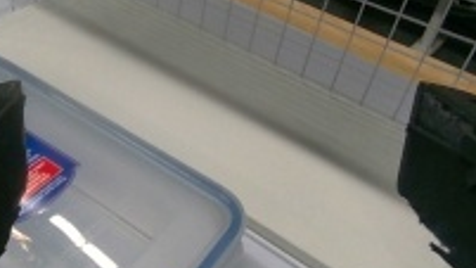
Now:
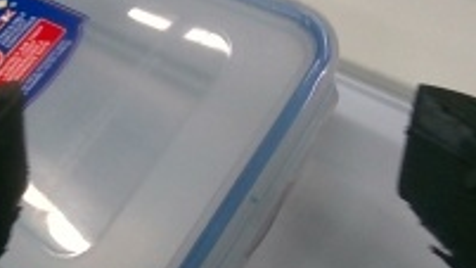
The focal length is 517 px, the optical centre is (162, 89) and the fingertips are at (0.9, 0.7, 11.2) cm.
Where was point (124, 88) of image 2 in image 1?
[99, 224]
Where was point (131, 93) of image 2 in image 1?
[104, 228]
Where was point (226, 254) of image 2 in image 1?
out of view
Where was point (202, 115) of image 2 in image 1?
[151, 253]
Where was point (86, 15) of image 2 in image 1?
[78, 162]
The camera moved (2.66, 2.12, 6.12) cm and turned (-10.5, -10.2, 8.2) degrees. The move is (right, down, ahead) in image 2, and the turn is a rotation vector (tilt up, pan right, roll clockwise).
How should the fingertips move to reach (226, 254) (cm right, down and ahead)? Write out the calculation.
In image 1: out of view, so can't triangulate
Depth by eye ≈ 13.6 cm
Right of the camera = (x - centre x) · depth / focal length = (226 - 162) · 13.6 / 517 = 1.7 cm
Down from the camera = (y - centre y) · depth / focal length = (254 - 89) · 13.6 / 517 = 4.3 cm
From the fingertips = (right, down, depth) - fingertips = (1.7, 4.3, 13.6) - (0.9, 0.7, 11.2) = (0.8, 3.6, 2.4) cm
Between the fingers? no
